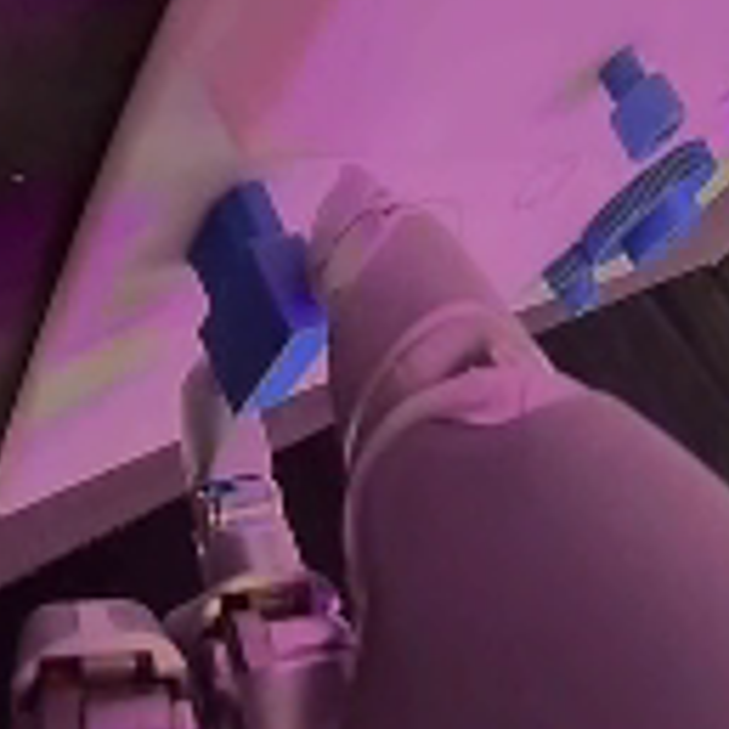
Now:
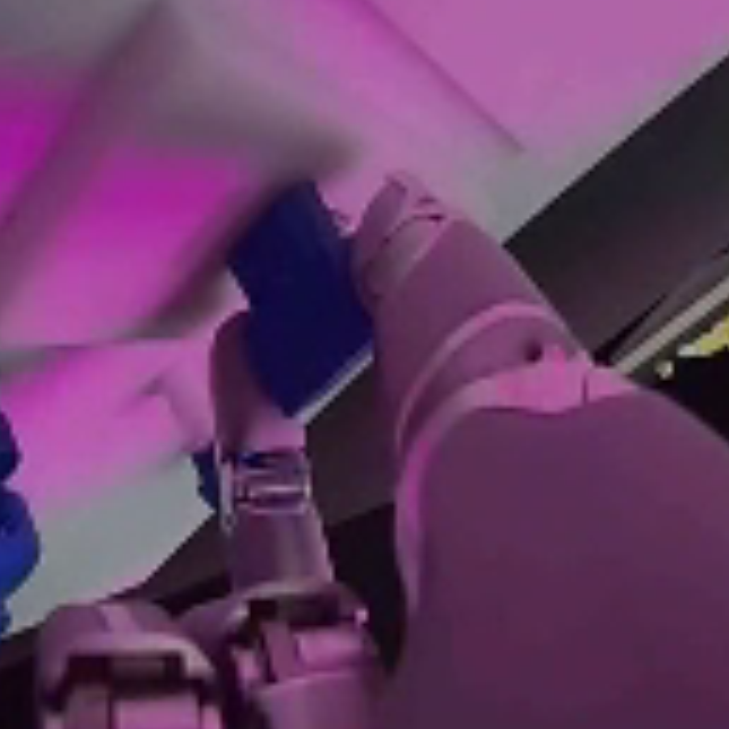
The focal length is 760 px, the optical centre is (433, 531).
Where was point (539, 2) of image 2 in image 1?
out of view
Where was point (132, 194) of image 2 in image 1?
out of view
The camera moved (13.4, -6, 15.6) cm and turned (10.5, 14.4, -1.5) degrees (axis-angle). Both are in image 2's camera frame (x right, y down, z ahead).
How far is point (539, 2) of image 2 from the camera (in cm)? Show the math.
Match in image 1: out of view, so can't triangulate
Depth ≈ 11.5 cm
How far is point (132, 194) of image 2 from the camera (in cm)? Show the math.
Match in image 1: out of view, so can't triangulate
Depth ≈ 9.8 cm
